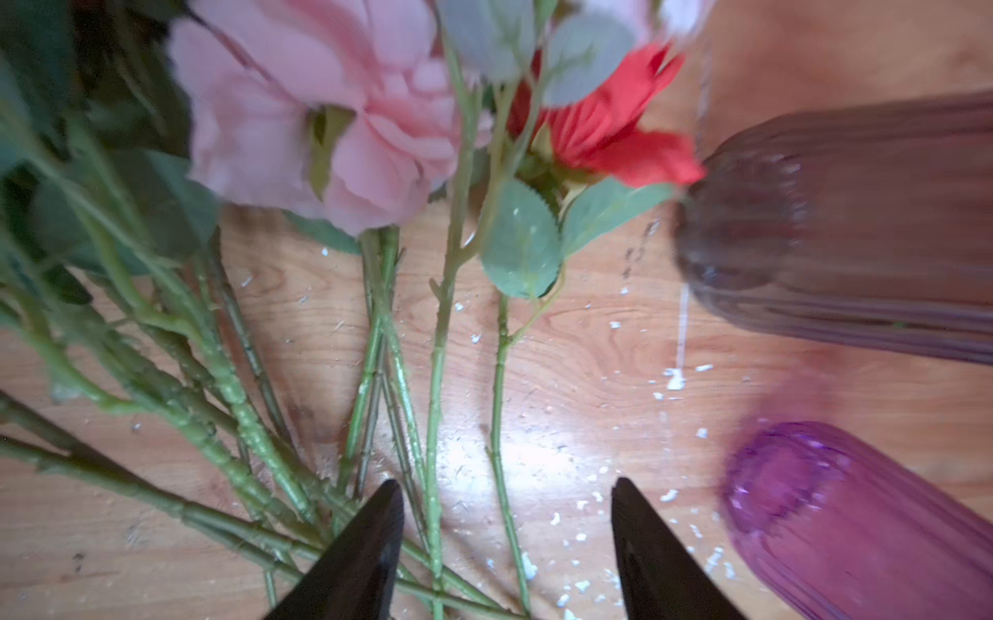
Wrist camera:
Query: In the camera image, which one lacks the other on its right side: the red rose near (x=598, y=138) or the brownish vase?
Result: the brownish vase
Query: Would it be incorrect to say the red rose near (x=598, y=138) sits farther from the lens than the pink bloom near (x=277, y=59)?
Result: no
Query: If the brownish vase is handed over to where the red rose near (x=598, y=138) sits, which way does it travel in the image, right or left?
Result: left
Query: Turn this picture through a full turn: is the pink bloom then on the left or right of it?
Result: left
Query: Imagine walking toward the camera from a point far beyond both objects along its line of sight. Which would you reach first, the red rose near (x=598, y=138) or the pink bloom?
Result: the red rose
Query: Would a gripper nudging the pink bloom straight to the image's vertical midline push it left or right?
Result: right
